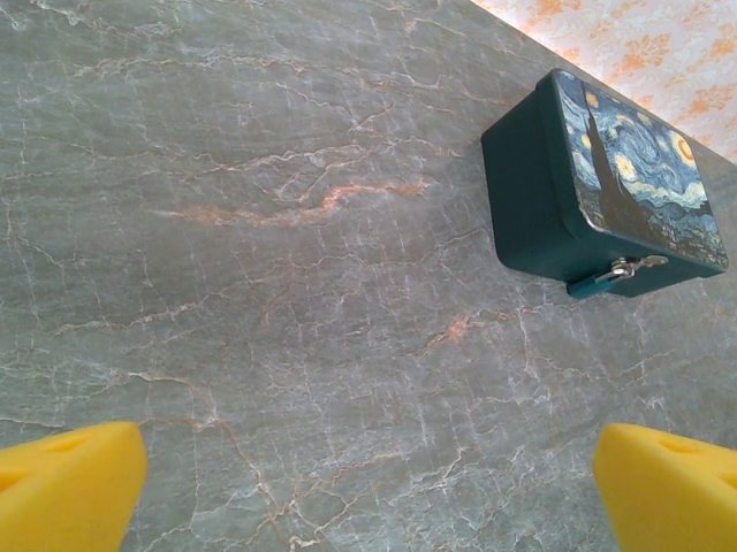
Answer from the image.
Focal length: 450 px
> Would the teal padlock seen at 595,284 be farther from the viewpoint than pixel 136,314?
Yep
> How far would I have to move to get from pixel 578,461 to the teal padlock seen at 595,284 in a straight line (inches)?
5.1in
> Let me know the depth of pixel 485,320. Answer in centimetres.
30.3cm
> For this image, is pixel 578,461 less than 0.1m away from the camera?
Nope
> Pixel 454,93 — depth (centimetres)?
37.4cm
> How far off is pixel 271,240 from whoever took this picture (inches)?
9.7in
